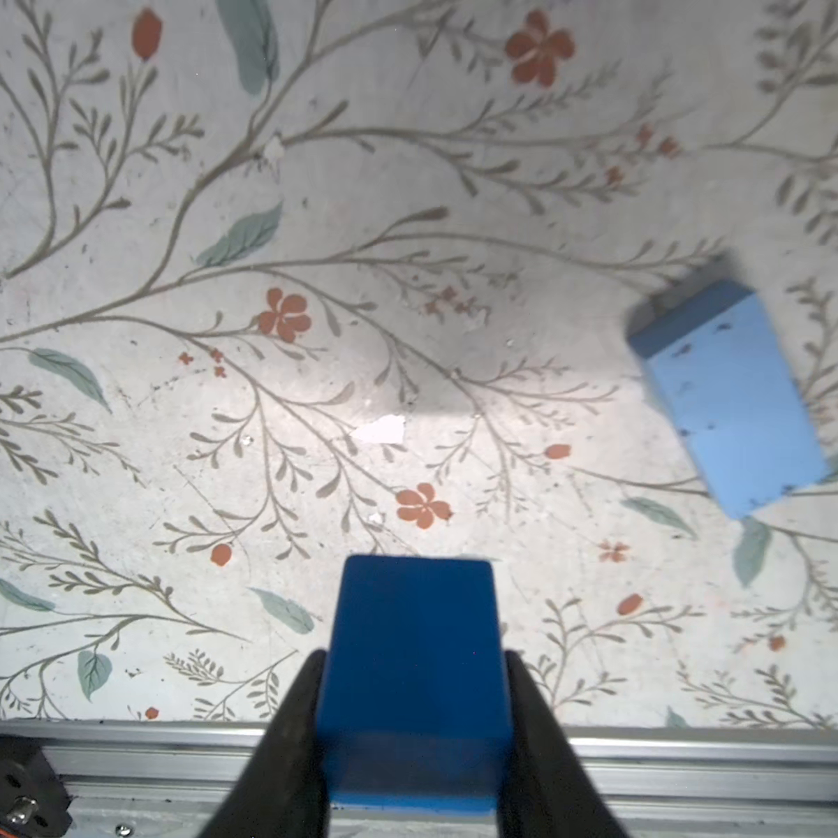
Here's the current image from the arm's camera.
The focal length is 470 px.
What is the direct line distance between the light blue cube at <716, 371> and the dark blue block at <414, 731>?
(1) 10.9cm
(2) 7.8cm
1
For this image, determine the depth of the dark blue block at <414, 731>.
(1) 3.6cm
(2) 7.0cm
2
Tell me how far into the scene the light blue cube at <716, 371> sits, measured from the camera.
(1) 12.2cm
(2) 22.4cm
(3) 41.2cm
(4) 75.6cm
1
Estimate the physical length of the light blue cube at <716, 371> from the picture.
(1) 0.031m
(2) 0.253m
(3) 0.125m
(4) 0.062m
4
